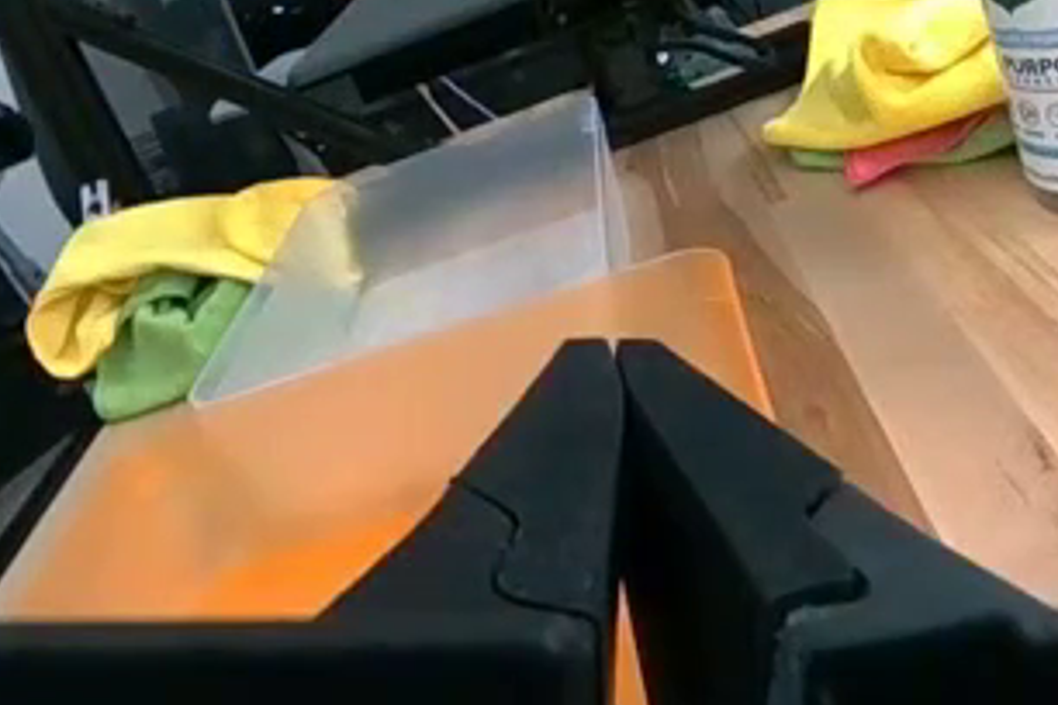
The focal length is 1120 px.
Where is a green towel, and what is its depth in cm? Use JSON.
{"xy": [178, 312], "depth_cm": 67.2}
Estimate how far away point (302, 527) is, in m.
0.458
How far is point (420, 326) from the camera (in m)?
0.624
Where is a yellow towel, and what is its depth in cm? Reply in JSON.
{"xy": [188, 233], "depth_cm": 71.8}
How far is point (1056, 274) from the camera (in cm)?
43.6
